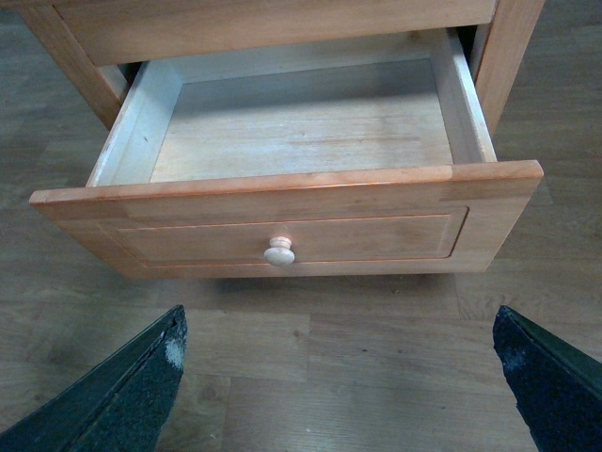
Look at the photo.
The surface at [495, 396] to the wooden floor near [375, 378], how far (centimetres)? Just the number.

16.9

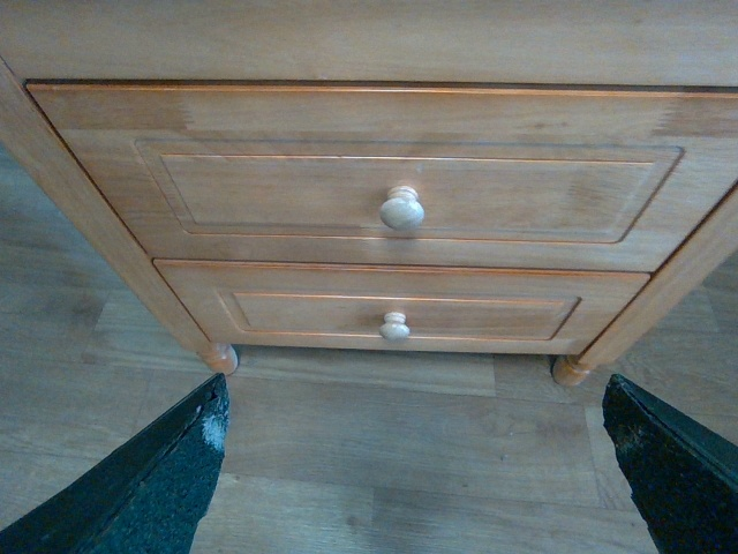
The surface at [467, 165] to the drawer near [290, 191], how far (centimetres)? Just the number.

10.4

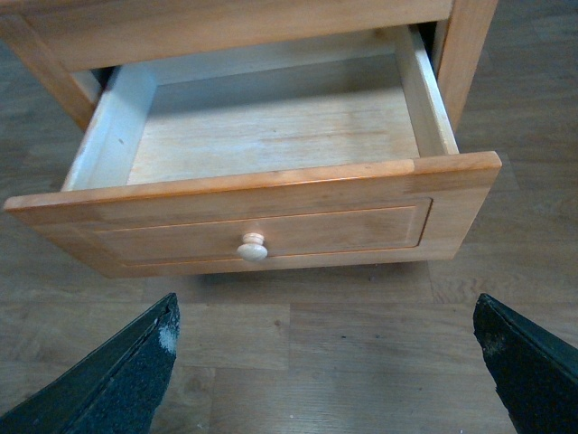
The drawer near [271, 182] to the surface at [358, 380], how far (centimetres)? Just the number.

42.4

